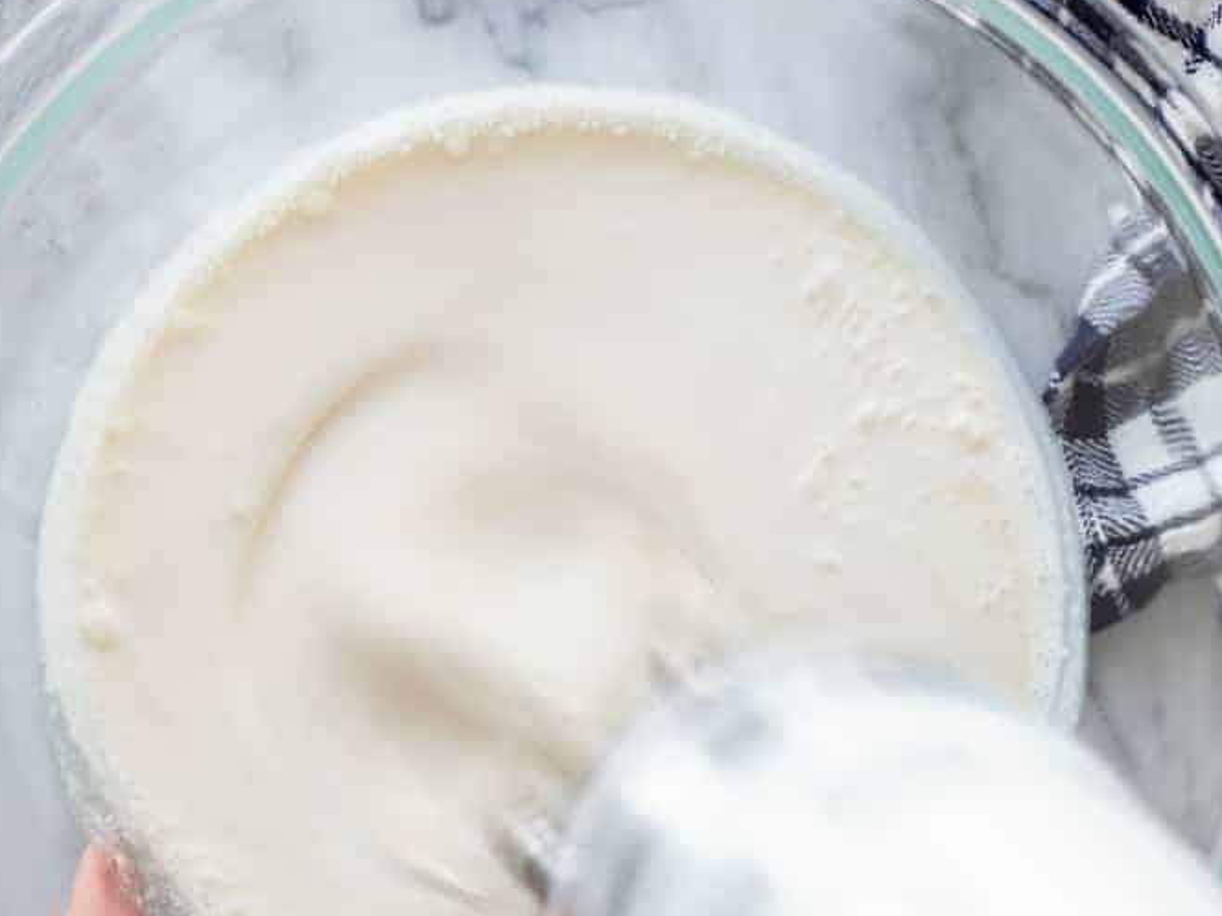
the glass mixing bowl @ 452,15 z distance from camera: 64.8 cm
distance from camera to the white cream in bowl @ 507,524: 63.3 cm
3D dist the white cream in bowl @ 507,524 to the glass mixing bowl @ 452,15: 9.2 cm
